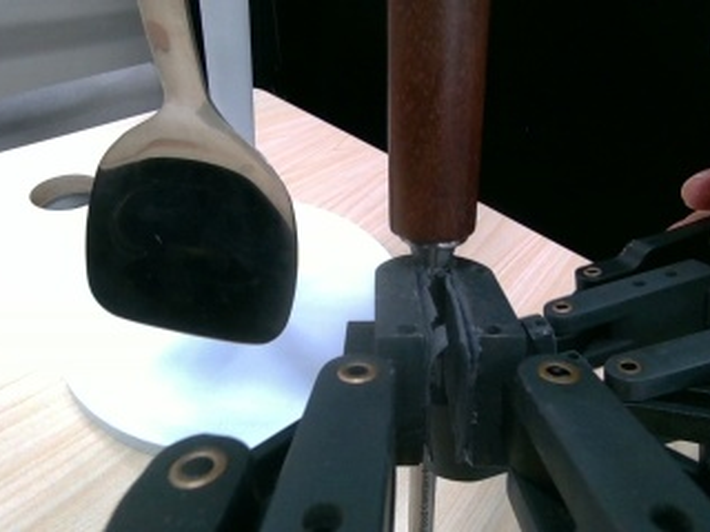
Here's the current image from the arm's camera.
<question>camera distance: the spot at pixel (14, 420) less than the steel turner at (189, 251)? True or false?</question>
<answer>False</answer>
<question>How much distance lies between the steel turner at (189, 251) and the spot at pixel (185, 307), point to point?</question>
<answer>27 millimeters</answer>
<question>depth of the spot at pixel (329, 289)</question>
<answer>317 millimeters</answer>
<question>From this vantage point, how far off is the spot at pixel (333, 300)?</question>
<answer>310 millimeters</answer>
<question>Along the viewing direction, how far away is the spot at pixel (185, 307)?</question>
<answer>222 millimeters</answer>
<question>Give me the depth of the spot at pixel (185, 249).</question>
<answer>213 millimeters</answer>
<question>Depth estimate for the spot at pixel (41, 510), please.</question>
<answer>217 millimeters</answer>
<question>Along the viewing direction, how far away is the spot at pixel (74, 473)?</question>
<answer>230 millimeters</answer>
